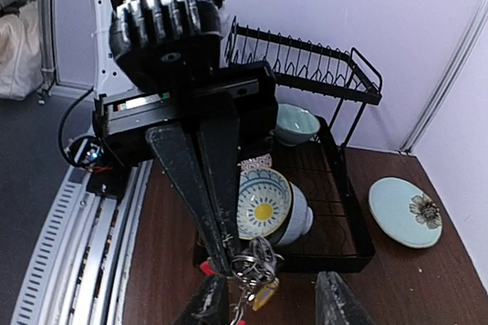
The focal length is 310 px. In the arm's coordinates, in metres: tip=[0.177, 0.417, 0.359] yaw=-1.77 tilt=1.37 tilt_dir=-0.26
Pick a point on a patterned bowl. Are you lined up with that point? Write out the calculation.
Patterned bowl: at (264, 201)
Going straight down, the gripper lands: below the image
Error right in the image ≈ 0.080 m
Error up in the image ≈ 0.294 m
Image right, in the arm's axes = (cos(yaw), sin(yaw)) = (cos(-1.77), sin(-1.77)) = (-0.198, -0.980)
Image up, in the arm's axes = (-sin(yaw), cos(yaw)) = (0.980, -0.198)
Move = error right × image right + error up × image up = 0.080 × (-0.198, -0.980) + 0.294 × (0.980, -0.198) = (0.272, -0.137) m
Goal = tip + move = (0.177, 0.417) + (0.272, -0.137) = (0.449, 0.280) m
Distance to move = √(0.272² + (-0.137)²) = 0.305 m
Lined up (within 0.02 m)? 0.305 ≥ 0.02, so no
